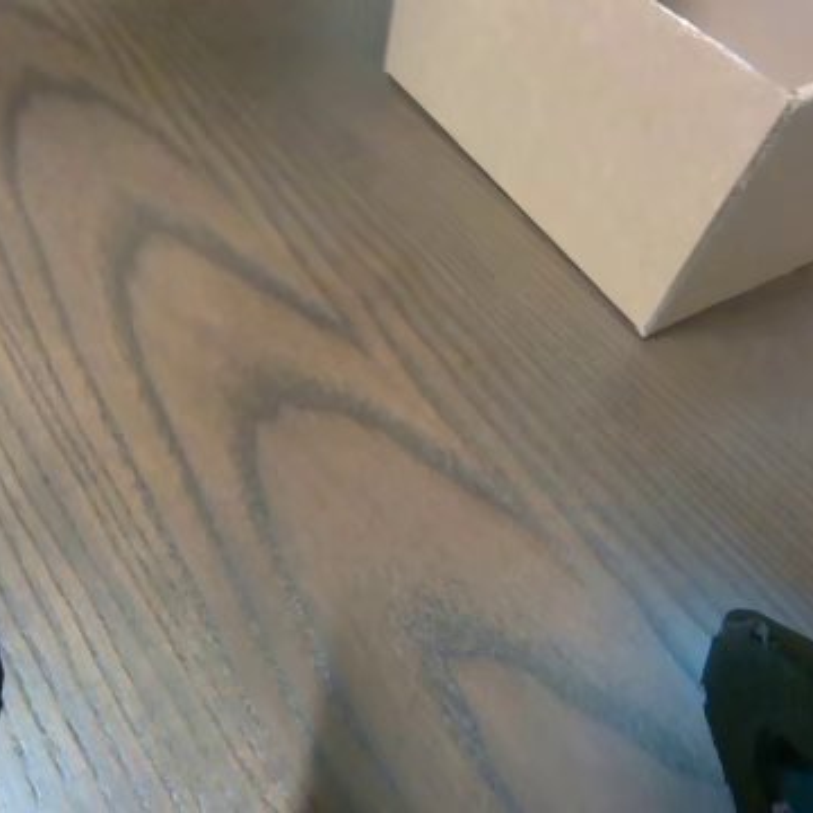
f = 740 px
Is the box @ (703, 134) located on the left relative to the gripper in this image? no
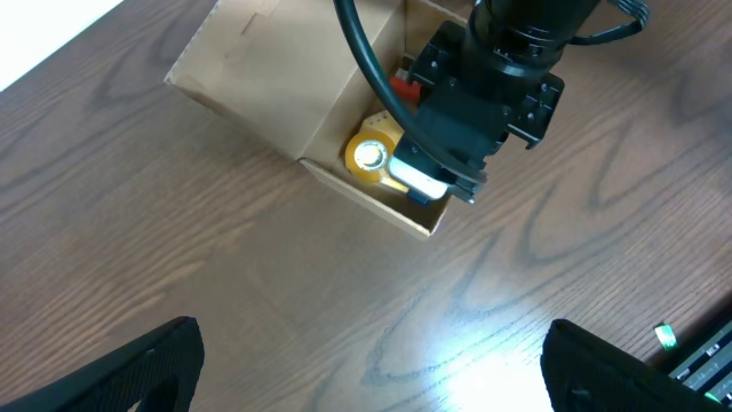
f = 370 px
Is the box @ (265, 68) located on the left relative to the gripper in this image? yes
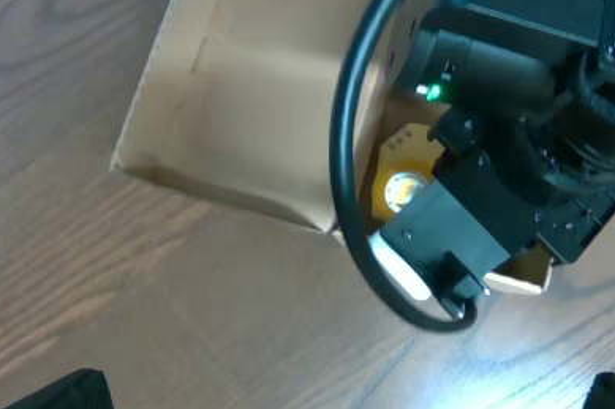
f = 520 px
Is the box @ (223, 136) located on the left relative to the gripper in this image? yes
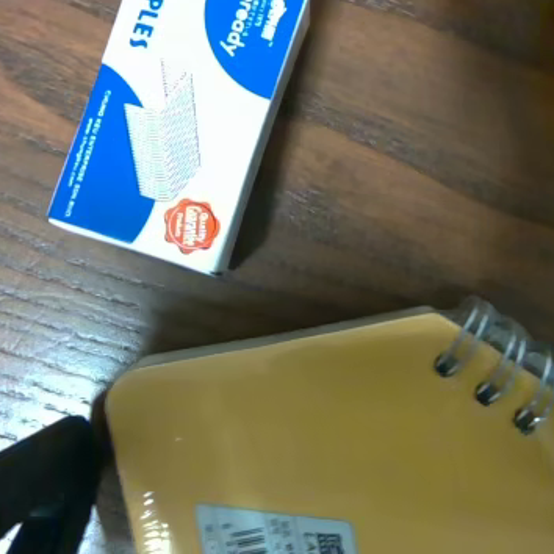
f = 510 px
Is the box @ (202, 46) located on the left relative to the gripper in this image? yes
